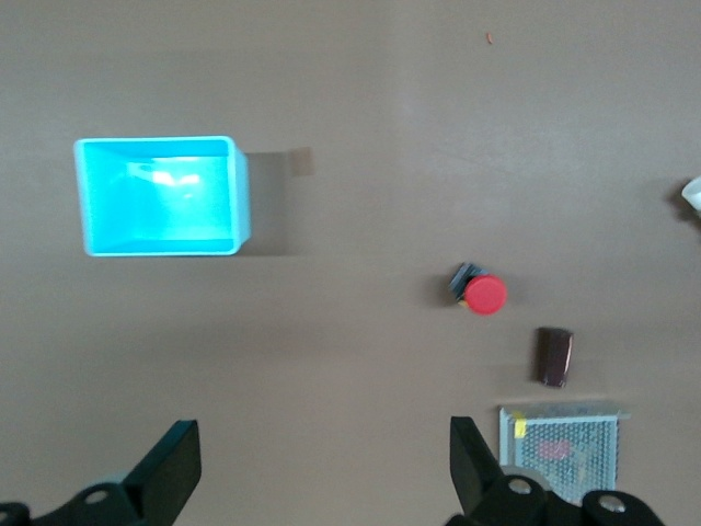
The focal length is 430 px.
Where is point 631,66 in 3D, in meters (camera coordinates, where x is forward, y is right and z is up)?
(0.429, 0.283, 0.206)

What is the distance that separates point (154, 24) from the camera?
0.433 metres

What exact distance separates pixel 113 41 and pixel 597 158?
52.0 centimetres

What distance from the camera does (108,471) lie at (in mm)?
506

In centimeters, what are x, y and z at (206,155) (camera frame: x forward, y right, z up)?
(44.7, -15.6, 11.9)

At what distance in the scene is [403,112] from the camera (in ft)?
1.447

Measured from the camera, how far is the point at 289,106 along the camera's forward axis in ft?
1.451

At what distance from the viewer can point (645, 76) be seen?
431 millimetres

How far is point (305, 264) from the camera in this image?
466 mm

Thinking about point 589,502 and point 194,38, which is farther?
point 194,38

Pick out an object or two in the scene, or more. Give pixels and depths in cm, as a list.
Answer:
- cyan box (240, 197): 41.2 cm
- red button (483, 293): 39.1 cm

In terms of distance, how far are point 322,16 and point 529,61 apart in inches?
8.52

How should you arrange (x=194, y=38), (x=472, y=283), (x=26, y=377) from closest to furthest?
(x=472, y=283)
(x=194, y=38)
(x=26, y=377)

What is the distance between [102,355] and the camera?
0.485m

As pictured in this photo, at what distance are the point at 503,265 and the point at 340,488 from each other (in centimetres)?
32.3

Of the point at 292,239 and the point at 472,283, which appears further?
the point at 292,239

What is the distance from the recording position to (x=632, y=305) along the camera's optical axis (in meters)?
0.466

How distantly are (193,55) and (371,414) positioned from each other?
43.6 centimetres
